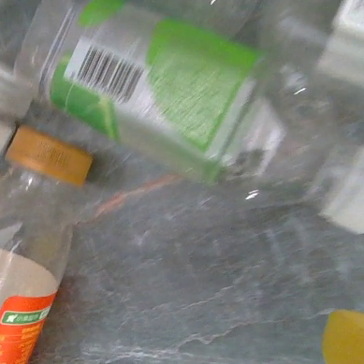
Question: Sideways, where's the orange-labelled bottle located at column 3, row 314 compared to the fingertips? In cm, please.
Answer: 6.9 centimeters to the left

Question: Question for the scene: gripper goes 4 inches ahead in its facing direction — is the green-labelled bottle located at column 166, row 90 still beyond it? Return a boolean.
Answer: False

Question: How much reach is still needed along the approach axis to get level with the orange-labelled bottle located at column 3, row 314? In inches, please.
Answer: 2.2 inches

